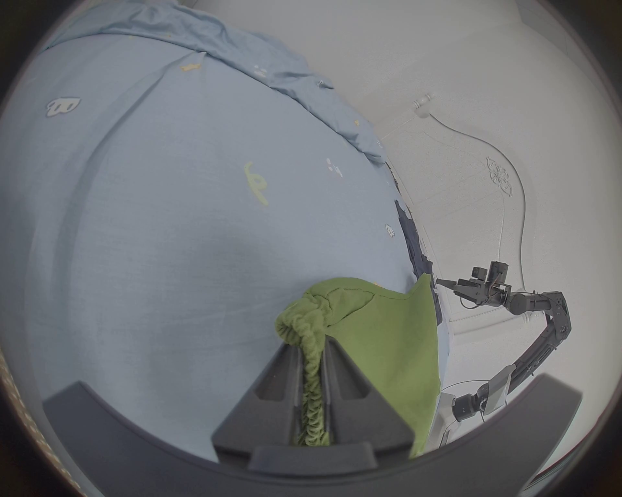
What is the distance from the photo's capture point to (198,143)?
0.384 ft

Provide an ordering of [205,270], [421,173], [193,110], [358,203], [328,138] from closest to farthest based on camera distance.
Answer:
1. [205,270]
2. [193,110]
3. [358,203]
4. [328,138]
5. [421,173]

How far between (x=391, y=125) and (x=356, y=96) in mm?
567

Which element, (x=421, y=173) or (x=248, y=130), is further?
(x=421, y=173)

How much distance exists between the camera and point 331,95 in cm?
41.9

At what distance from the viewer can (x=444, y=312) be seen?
67.7 cm

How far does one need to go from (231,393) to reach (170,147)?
180mm

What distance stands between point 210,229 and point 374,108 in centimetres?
162.7

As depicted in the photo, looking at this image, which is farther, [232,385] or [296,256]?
[296,256]

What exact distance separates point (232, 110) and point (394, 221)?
0.497 metres

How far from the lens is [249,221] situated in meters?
0.130

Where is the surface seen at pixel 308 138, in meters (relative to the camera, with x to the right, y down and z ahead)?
(-0.004, -0.204, 0.279)

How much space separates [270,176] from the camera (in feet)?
0.553

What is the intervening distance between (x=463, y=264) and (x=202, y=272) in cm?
100.4

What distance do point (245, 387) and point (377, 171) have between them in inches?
30.42

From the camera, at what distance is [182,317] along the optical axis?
7.5cm

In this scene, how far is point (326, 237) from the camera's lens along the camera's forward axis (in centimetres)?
19.6

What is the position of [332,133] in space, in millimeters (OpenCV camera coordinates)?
(62, -326, 418)

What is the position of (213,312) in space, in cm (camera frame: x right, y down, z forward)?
(-5.8, 3.8, 8.8)

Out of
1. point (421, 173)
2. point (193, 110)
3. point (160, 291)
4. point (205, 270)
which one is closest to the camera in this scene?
point (160, 291)

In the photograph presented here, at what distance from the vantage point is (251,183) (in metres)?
0.146

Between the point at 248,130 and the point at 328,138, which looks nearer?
the point at 248,130

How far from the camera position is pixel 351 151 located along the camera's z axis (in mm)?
471
